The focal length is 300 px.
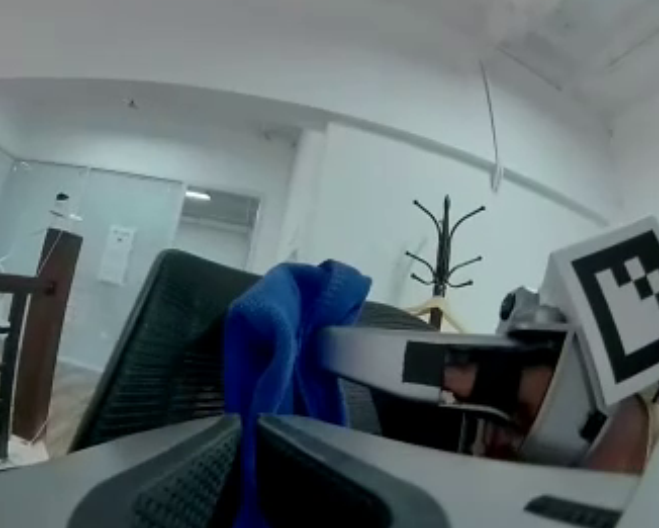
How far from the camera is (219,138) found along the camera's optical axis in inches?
123.06

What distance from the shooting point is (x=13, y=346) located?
31.84 inches

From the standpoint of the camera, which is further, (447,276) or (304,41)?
(304,41)

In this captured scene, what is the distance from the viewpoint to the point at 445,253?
1.329 meters

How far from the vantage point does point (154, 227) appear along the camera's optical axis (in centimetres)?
293.7

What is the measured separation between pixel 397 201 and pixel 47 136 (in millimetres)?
3830

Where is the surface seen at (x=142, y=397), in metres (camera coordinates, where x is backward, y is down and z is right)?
(-0.104, 0.057, -0.075)

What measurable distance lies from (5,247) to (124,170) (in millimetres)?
1803

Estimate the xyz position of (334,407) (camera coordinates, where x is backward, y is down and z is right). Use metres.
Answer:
(-0.165, 0.080, 0.005)

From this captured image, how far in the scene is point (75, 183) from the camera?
266.7 centimetres

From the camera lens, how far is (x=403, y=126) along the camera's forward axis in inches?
63.46

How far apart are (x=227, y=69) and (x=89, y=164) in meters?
2.528

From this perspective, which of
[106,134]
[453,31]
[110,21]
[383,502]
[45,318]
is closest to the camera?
[383,502]

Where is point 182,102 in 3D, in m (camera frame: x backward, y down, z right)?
(-1.487, -0.947, -0.789)

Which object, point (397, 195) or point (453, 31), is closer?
point (397, 195)

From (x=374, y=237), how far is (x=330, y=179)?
36.1 cm

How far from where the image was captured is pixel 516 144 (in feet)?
6.011

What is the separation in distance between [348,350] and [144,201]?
351.7cm

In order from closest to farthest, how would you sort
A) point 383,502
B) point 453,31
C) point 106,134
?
point 383,502 → point 453,31 → point 106,134

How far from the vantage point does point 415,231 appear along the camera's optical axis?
1596 mm

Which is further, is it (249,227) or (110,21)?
(249,227)

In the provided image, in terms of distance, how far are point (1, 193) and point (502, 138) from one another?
4.973m

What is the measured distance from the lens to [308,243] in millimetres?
1453
